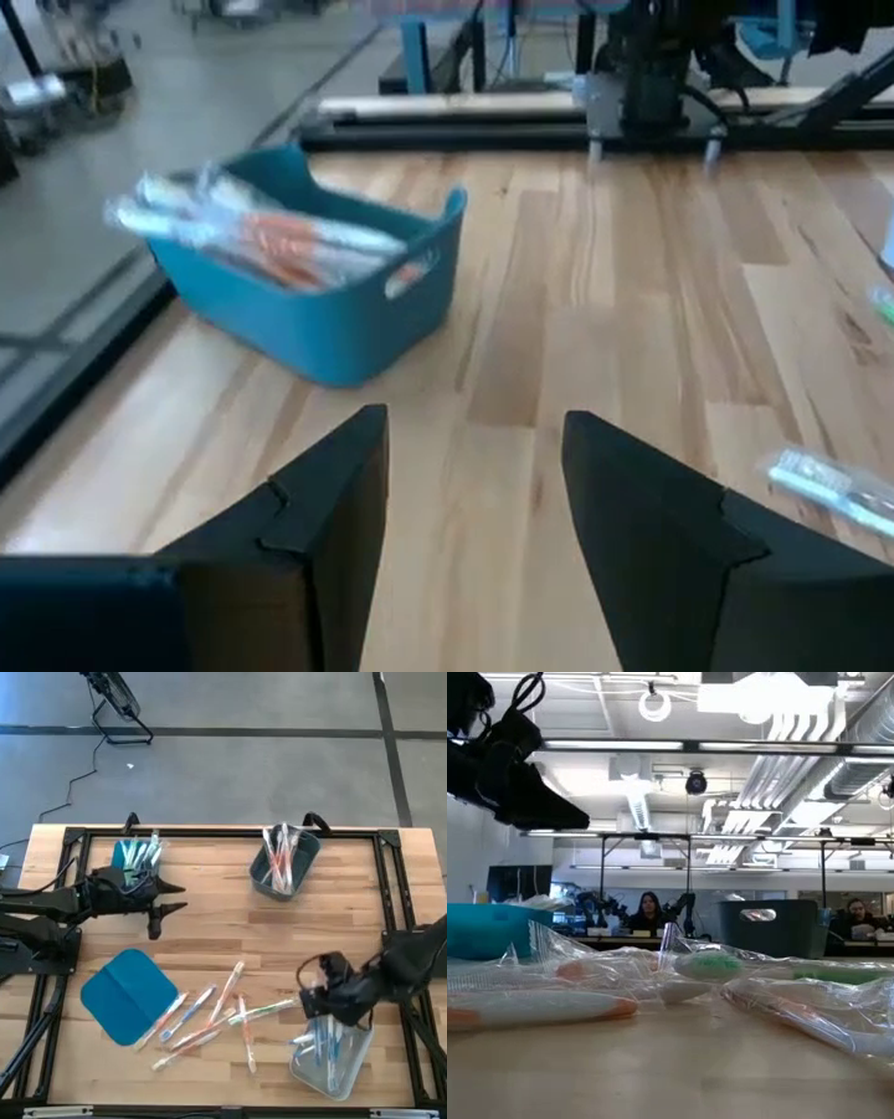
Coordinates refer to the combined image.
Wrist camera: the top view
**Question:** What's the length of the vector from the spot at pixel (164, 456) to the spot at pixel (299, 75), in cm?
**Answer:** 429.4 cm

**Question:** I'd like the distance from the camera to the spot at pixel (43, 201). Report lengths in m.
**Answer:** It's about 2.785 m away.

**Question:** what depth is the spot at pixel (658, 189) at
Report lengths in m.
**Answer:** Close to 0.533 m.

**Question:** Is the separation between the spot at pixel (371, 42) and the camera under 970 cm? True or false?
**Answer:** True.

